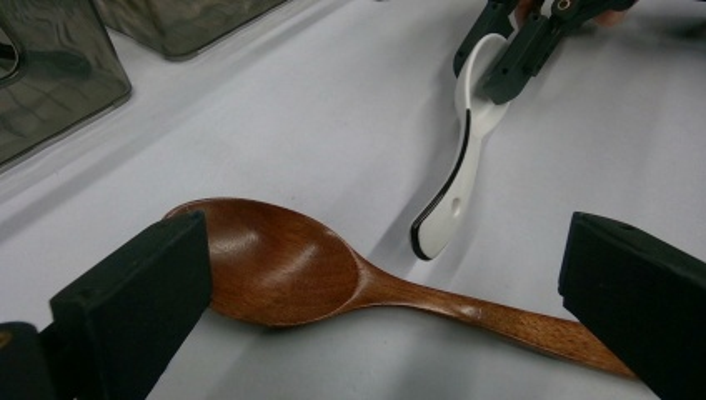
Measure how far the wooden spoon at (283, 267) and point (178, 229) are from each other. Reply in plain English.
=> The wooden spoon at (283, 267) and point (178, 229) sit about 54 millimeters from each other.
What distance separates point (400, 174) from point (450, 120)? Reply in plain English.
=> The vector from point (400, 174) to point (450, 120) has a length of 48 millimeters.
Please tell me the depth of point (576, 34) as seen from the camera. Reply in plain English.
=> The image puts point (576, 34) at a depth of 253 millimeters.
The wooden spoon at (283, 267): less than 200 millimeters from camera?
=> Yes.
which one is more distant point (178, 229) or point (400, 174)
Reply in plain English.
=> Between point (178, 229) and point (400, 174), the greater distance from the camera belongs to point (400, 174).
